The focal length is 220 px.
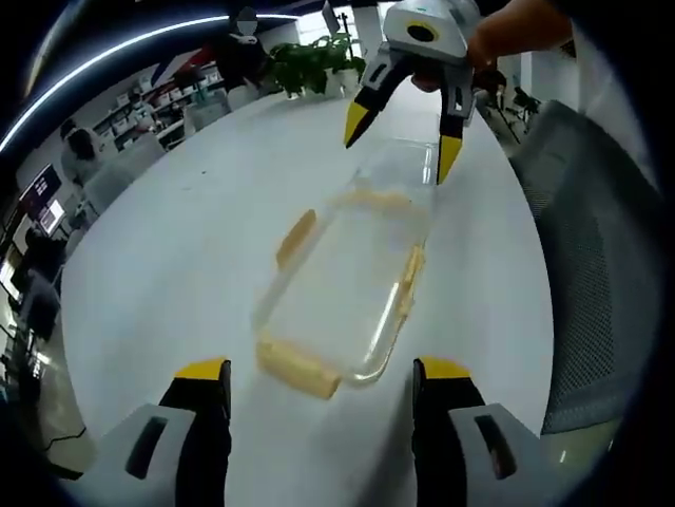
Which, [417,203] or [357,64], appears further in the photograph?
[357,64]

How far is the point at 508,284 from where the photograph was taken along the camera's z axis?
0.500 feet

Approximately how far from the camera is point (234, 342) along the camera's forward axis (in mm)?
163

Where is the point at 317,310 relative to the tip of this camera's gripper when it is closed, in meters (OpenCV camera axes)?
(-0.009, -0.008, 0.048)

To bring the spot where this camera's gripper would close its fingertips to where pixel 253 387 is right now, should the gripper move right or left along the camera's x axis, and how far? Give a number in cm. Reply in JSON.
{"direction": "left", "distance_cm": 5.6}

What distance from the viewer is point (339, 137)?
385 millimetres

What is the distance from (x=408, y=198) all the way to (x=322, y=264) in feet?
0.420

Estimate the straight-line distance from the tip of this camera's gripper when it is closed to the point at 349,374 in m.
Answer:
0.035

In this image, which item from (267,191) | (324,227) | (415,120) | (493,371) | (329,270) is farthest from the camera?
(415,120)

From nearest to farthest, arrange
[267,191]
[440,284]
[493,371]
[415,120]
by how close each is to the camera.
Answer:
1. [493,371]
2. [440,284]
3. [267,191]
4. [415,120]

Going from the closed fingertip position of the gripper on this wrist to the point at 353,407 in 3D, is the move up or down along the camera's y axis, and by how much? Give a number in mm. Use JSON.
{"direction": "down", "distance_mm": 48}

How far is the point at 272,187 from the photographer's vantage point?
0.987 feet

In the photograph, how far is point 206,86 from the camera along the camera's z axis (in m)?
2.417

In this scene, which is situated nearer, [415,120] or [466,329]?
[466,329]

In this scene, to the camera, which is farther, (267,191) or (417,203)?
(267,191)

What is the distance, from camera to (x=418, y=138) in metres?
0.351

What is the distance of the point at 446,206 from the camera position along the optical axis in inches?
8.83

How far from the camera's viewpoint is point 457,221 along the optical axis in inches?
8.19

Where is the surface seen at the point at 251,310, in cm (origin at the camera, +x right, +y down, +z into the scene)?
(-7.0, 4.6, 18.0)

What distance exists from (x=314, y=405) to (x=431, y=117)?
605mm

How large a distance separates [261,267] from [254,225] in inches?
2.67

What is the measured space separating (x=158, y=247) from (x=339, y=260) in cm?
28.4

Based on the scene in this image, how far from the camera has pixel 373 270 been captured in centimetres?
18.7

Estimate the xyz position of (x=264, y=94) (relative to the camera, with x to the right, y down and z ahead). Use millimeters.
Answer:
(-422, -998, 1073)

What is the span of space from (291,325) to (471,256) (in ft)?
0.558

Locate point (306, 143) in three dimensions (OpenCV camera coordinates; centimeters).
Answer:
(-5.0, -21.8, 39.1)

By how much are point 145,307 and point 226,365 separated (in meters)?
0.208
